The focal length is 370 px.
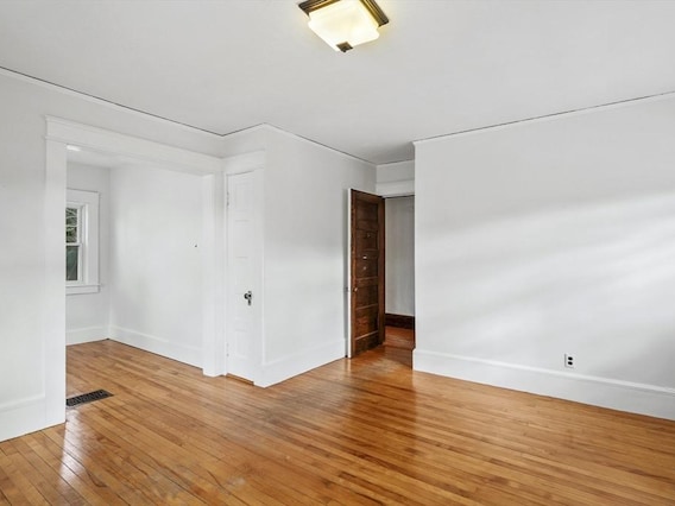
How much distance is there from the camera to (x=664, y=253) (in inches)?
122

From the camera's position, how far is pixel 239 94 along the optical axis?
3162mm

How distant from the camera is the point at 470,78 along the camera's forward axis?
2.84 metres

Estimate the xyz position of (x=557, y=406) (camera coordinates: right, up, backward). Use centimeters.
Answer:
(202, -141, -330)

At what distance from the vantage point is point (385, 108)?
11.3ft

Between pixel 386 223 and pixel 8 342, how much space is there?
18.8 feet

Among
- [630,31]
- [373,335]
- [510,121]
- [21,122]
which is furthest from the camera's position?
[373,335]

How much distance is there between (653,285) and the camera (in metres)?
3.13

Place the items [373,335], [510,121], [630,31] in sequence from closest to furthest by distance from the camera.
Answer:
[630,31], [510,121], [373,335]

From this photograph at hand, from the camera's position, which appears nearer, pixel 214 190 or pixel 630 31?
pixel 630 31

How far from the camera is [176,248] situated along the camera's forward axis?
500cm

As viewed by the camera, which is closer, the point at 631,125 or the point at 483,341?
the point at 631,125

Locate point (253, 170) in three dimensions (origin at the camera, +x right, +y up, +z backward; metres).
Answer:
(-0.91, 0.90, -4.04)

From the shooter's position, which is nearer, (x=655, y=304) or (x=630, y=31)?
(x=630, y=31)

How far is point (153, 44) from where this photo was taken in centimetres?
241

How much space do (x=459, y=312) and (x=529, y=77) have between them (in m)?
2.42

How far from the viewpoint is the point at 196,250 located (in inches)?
187

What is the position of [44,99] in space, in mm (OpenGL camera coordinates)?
(-2334, 1228, -3017)

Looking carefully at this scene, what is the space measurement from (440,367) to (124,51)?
13.4 feet

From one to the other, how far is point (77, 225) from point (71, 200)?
0.44m

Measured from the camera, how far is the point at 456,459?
8.09 ft

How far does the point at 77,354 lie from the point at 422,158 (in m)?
5.25

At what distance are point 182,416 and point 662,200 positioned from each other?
14.9ft
